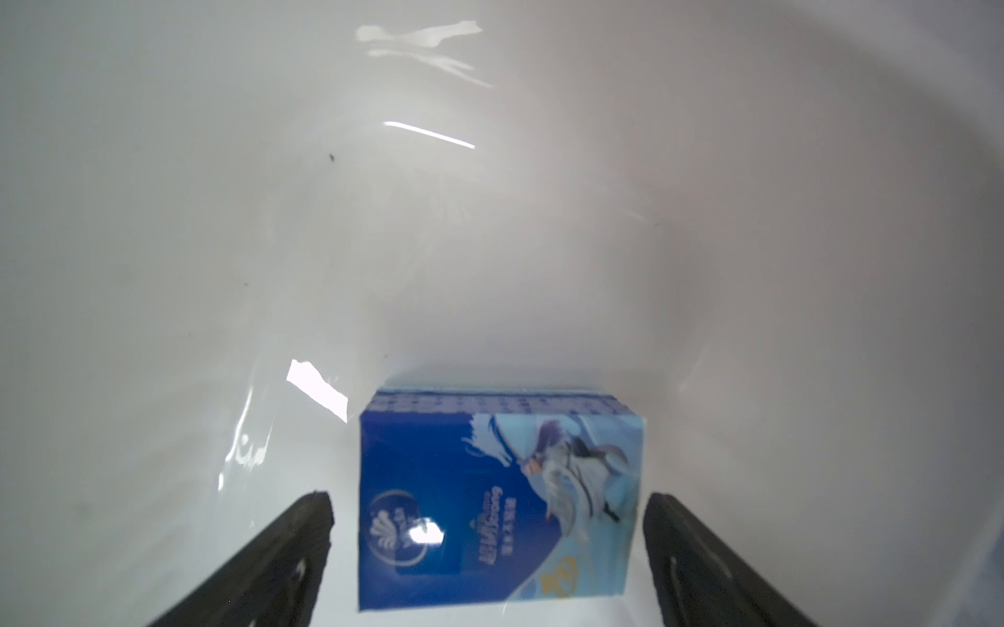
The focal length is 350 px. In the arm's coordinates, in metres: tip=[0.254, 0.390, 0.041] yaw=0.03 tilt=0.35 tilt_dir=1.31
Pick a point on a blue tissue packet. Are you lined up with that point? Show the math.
Blue tissue packet: pixel (500, 489)
Where the gripper would land: (491, 514)
Gap right in the image ≈ 0.002 m
Gap up in the image ≈ 0.008 m
Image right, in the arm's axes = (cos(yaw), sin(yaw)) = (cos(0.03), sin(0.03)) = (1.000, 0.030)
Image up, in the arm's axes = (-sin(yaw), cos(yaw)) = (-0.030, 1.000)
Move = gap right · image right + gap up · image up = 0.002 · (1.000, 0.030) + 0.008 · (-0.030, 1.000) = (0.002, 0.008) m
Goal = tip + move = (0.254, 0.390) + (0.002, 0.008) = (0.256, 0.398) m
Distance to move = √(0.002² + 0.008²) = 0.008 m
Lined up (within 0.02 m)? 0.008 < 0.02, so yes
